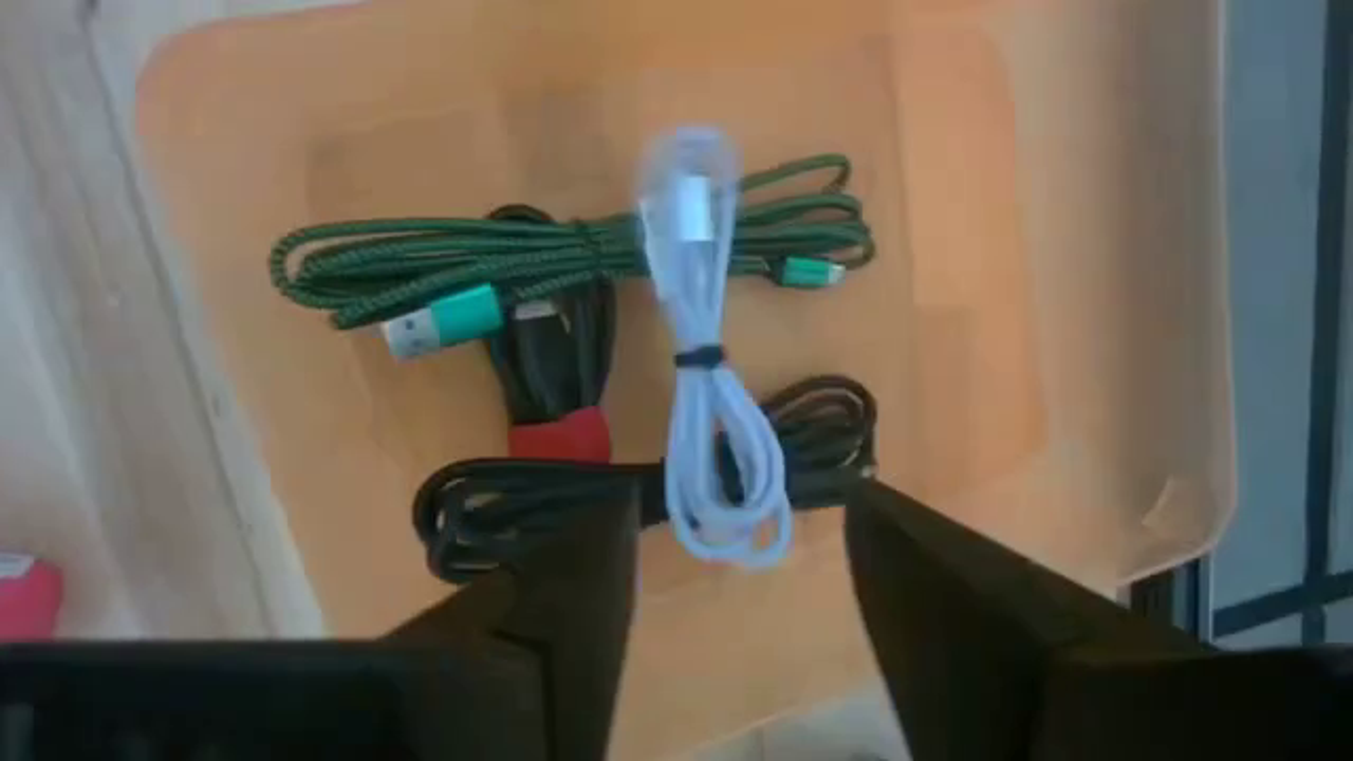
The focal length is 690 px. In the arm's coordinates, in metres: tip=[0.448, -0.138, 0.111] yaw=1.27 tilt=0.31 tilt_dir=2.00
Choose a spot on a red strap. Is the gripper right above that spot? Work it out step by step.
Red strap: at (576, 436)
Spot straight below the gripper: (627, 387)
Offset right in the image ≈ -0.019 m
Offset up in the image ≈ -0.010 m
Image right, in the arm's axes = (cos(yaw), sin(yaw)) = (cos(1.27), sin(1.27)) = (0.296, 0.955)
Image up, in the arm's axes = (-sin(yaw), cos(yaw)) = (-0.955, 0.296)
Move = offset right × image right + offset up × image up = -0.019 × (0.296, 0.955) + (-0.010) × (-0.955, 0.296) = (0.004, -0.021) m
New position = tip + move = (0.448, -0.138) + (0.004, -0.021) = (0.452, -0.159) m
Distance to move = √(0.004² + (-0.021)²) = 0.021 m
Lined up (within 0.02 m)? 0.021 ≥ 0.02, so no
